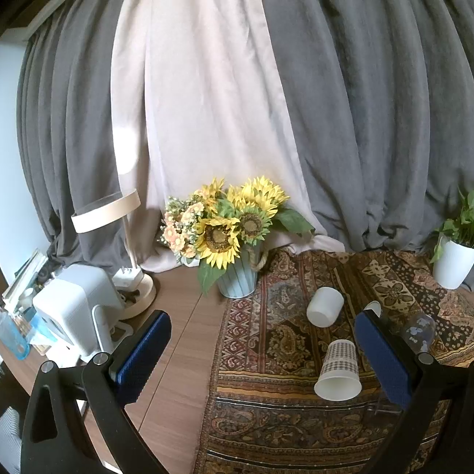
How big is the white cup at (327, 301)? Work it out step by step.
True size ≈ 8.5 cm
Edges: (315, 325), (334, 288)
Size in the image = √((334 - 315)² + (325 - 288)²) = 42 px
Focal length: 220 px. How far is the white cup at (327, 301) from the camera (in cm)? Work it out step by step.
Distance from the camera = focal length · true size / size in the image = 220 · 8.5 / 42 = 44.5 cm
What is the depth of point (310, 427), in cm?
25.4
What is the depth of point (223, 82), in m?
0.417
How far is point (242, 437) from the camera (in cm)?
24.5
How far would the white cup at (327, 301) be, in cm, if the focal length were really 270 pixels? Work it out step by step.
Distance from the camera = focal length · true size / size in the image = 270 · 8.5 / 42 = 54.6 cm
